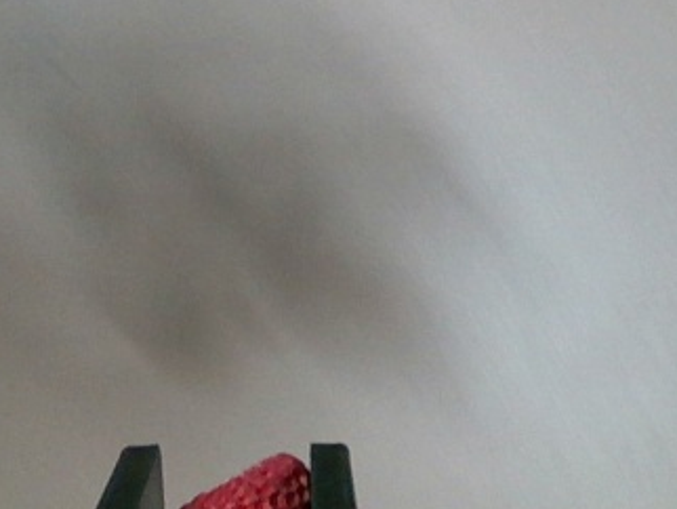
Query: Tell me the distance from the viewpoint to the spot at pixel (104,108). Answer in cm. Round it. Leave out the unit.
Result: 24
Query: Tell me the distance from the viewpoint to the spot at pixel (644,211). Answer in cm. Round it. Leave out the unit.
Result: 24
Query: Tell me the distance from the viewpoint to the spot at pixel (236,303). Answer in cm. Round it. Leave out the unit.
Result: 24
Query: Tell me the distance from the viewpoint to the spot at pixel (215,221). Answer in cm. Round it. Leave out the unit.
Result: 24
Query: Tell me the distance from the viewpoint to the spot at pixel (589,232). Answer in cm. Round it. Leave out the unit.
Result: 24
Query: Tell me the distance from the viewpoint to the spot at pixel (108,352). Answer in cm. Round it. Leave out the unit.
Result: 25
